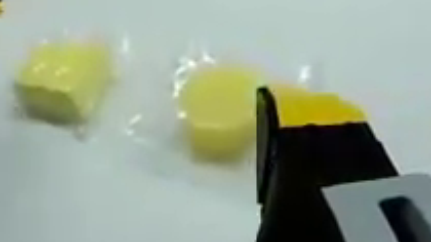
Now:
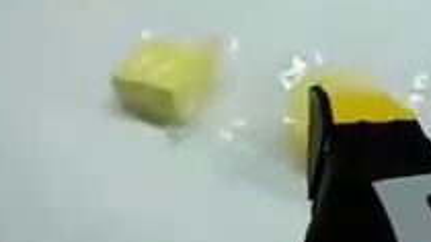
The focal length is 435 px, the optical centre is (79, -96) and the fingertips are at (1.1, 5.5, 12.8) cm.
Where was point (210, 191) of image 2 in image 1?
[118, 187]
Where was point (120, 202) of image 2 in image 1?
[34, 200]
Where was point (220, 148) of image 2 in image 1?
[121, 144]
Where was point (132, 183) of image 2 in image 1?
[43, 182]
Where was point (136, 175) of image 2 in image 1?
[46, 174]
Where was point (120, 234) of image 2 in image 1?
[40, 230]
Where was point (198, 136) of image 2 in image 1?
[99, 133]
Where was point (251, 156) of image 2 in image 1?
[151, 150]
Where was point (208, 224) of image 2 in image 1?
[120, 215]
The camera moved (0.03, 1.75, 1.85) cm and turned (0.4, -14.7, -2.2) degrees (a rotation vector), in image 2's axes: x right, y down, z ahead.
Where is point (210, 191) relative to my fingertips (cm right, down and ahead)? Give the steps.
Match in image 1: (118, 187)
Lens distortion: too large to triangulate
Estimated depth ≈ 26.4 cm
Right of the camera ≈ 9.9 cm
Down from the camera ≈ 21.7 cm
Offset = (right, down, depth) - fingertips = (9.9, 21.7, 26.4) - (1.1, 5.5, 12.8) = (8.8, 16.2, 13.6) cm
Between the fingers? no
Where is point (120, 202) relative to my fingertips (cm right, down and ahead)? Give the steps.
Match in image 1: (34, 200)
Lens distortion: too large to triangulate
Estimated depth ≈ 28.9 cm
Right of the camera ≈ 3.3 cm
Down from the camera ≈ 24.0 cm
Offset = (right, down, depth) - fingertips = (3.3, 24.0, 28.9) - (1.1, 5.5, 12.8) = (2.2, 18.5, 16.1) cm
Between the fingers? no
